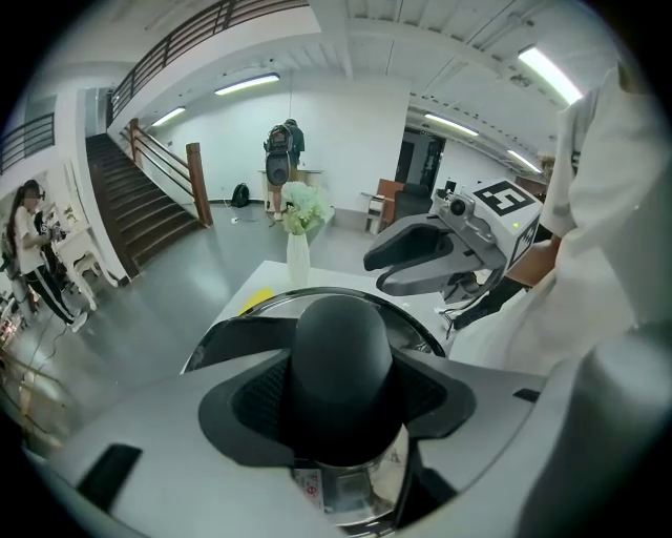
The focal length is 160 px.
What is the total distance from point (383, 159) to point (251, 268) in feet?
8.76

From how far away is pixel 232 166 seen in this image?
8.547ft

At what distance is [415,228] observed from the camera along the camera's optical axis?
0.17 m

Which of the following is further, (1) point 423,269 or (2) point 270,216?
(2) point 270,216

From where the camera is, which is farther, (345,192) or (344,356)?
(345,192)

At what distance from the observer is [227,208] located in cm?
277.2

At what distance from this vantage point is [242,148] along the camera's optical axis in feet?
7.85

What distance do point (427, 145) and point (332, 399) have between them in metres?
6.43

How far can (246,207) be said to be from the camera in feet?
9.37

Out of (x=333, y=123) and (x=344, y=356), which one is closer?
(x=344, y=356)

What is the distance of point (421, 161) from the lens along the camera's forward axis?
4.35 m

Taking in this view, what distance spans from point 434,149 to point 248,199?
5.71 m

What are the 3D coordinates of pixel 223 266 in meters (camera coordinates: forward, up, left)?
(1.465, 0.053, 1.227)

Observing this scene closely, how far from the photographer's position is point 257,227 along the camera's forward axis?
7.225 feet

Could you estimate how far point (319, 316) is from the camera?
0.11 m

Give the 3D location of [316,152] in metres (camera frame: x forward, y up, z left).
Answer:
(2.414, 2.098, 0.398)

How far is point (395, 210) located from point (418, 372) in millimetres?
2276
